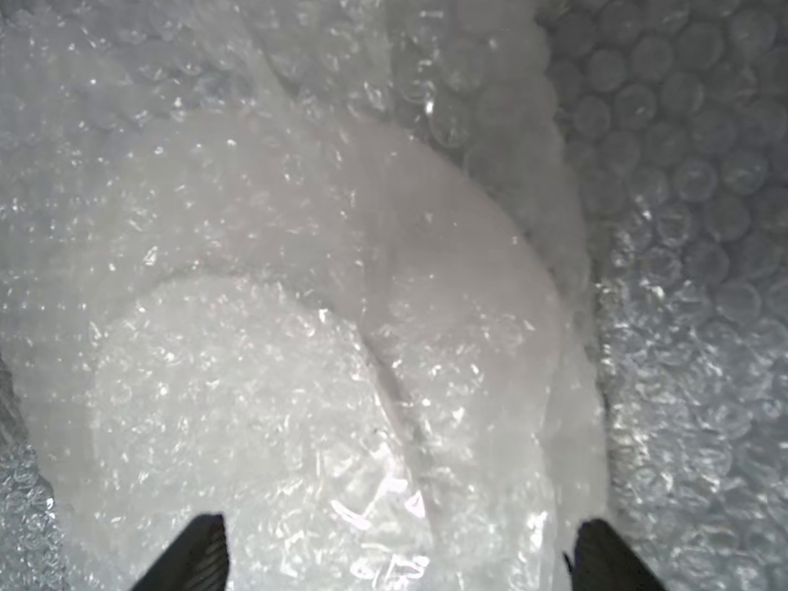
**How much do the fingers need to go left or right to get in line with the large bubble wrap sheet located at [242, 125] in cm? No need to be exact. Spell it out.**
Left by five centimetres.

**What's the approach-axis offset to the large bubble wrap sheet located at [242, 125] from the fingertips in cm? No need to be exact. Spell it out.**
Eight centimetres.

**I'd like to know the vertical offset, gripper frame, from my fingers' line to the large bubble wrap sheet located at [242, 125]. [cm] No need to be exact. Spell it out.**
Up by five centimetres.

